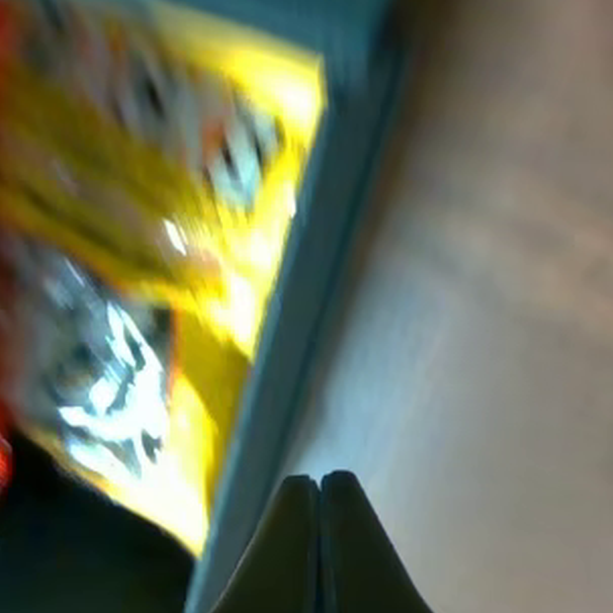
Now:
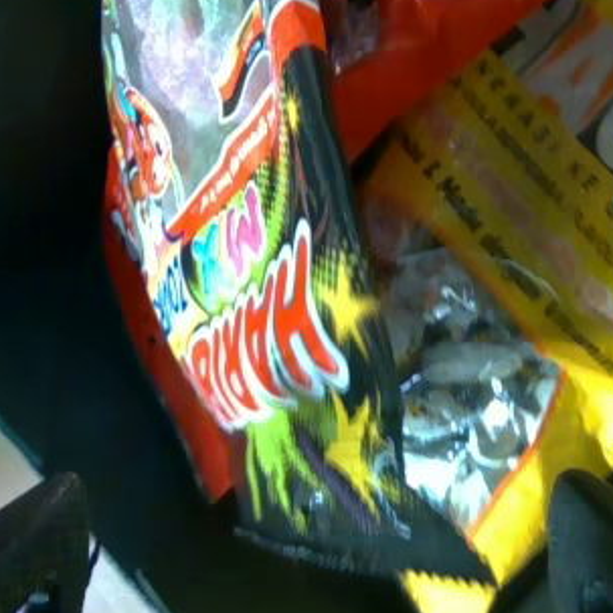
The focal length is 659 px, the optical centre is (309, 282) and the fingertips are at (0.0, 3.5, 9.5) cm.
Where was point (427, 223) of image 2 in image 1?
[23, 225]
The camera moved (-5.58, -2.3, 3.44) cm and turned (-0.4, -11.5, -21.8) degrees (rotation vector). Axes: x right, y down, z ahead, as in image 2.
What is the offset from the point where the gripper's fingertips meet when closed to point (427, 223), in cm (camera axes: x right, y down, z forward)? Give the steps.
In image 1: (23, 225)
Lens distortion: small
Corrected for the turn = (23, 225) rotated by (0.4, 11.5, 21.8) degrees = (205, 152)
Disparity in x = 205 - 427 = -222 px
Pixels from centre = 205 - 309 = -104 px
Depth = (focal length × move right - pixels from centre × move ahead) / disparity = (659 × (-5.58) - (-104) × 3.44) / (-222) = (-3677.22 - (-357.76)) / (-222) = -3319.46 / (-222) = 15.0 cm
Right of the camera = (x - centre x) × depth / focal length = (427 - 309) × 15.0 / 659 = 2.7 cm
Down from the camera = (y - centre y) × depth / focal length = (223 - 282) × 15.0 / 659 = -1.3 cm
Offset = (right, down, depth) - fingertips = (2.7, -1.3, 15.0) - (0.0, 3.5, 9.5) = (2.7, -4.8, 5.5) cm
Between the fingers? no
